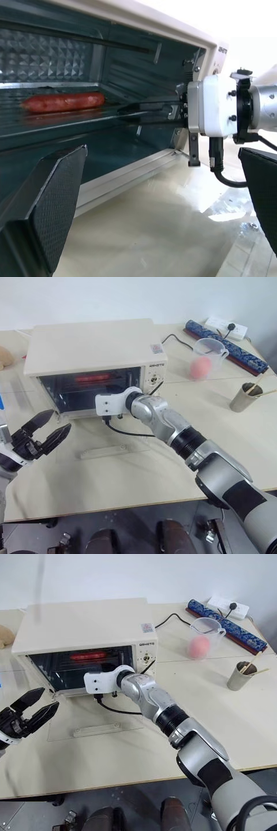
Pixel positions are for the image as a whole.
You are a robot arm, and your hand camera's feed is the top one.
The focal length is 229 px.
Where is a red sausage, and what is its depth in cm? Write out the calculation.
Position in the image: (61, 102)
Edges: (21, 105), (104, 101)
Size in pixels = sqrt((104 - 21)^2 + (105 - 101)^2) = 83 px
True size ≈ 11.6 cm
Depth = focal length * true size / size in pixels = 229 * 11.6 / 83 = 32.0 cm
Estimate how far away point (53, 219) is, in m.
0.07
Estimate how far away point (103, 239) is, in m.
0.21
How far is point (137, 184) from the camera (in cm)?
28.8
